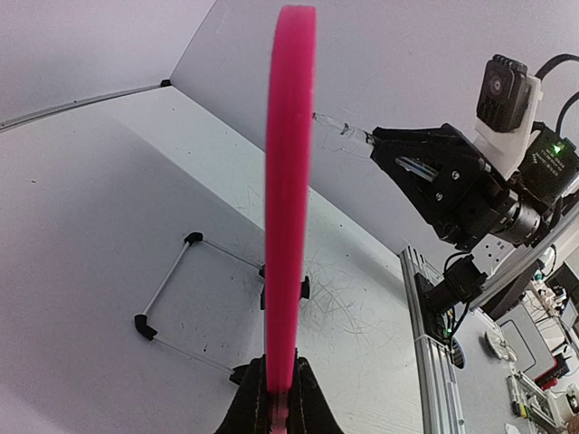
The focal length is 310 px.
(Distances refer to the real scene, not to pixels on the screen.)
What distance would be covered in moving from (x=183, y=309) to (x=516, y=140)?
334 mm

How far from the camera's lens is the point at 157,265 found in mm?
313

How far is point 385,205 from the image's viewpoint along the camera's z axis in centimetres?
71.3

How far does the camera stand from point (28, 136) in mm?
303

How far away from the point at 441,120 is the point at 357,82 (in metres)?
0.20

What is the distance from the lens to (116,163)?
38.0cm

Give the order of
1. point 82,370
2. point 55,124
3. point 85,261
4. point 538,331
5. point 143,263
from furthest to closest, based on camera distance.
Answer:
1. point 538,331
2. point 55,124
3. point 143,263
4. point 85,261
5. point 82,370

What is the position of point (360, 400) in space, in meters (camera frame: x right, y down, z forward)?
(0.098, 0.236, 0.326)

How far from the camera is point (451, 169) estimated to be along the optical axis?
0.20m

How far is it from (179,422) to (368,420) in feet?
0.76

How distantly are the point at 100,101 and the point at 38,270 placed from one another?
361 mm

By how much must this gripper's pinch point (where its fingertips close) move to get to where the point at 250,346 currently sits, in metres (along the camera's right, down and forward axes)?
(-0.034, 0.093, 0.214)

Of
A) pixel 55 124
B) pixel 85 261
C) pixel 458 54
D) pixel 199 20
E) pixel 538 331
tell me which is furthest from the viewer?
pixel 538 331

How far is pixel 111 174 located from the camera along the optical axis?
0.36 meters

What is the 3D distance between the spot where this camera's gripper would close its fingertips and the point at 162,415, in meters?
0.18

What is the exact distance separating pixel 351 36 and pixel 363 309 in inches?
21.27

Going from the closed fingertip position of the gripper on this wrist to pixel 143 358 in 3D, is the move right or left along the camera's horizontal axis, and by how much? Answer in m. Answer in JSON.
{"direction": "left", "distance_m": 0.121}

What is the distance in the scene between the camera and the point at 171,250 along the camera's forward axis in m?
0.34

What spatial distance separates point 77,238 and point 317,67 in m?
0.56

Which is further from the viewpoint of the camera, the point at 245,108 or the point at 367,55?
the point at 245,108

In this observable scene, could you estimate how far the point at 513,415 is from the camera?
1.637 ft

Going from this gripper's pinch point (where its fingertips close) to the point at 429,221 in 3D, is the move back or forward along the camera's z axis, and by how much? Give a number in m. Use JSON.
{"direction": "forward", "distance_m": 0.125}

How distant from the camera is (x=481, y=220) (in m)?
0.19

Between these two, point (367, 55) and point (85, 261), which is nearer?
point (85, 261)

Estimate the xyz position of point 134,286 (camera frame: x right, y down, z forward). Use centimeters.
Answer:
(-14.6, 7.4, 27.5)

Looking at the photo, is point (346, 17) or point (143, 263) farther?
point (346, 17)

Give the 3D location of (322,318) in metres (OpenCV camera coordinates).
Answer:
(0.056, 0.147, 0.404)
